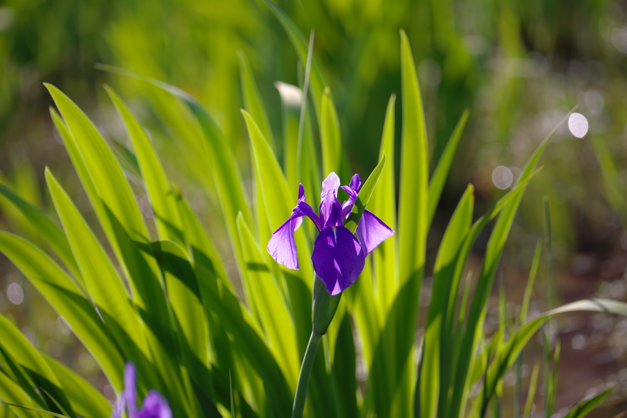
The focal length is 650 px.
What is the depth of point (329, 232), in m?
0.52
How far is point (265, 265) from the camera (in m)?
0.74
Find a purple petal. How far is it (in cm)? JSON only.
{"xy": [337, 258], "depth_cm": 50.4}
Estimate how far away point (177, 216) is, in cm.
79.3
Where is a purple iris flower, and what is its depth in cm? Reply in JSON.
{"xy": [332, 236], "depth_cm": 51.3}
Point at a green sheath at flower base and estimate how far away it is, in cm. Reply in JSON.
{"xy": [322, 308], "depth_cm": 53.9}
